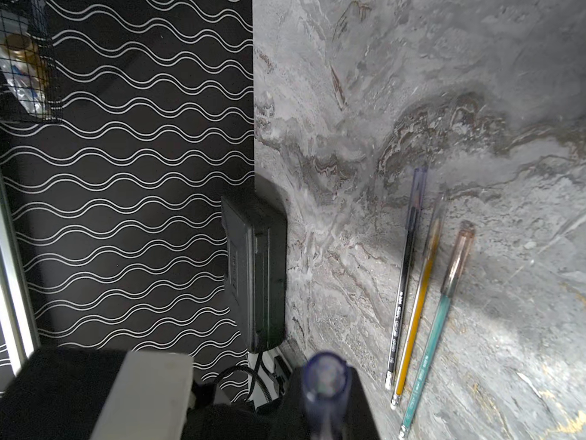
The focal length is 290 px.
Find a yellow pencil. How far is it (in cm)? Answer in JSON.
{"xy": [430, 247], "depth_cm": 21.8}
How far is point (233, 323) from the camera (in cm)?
70.6
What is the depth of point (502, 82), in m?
0.173
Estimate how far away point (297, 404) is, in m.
0.075
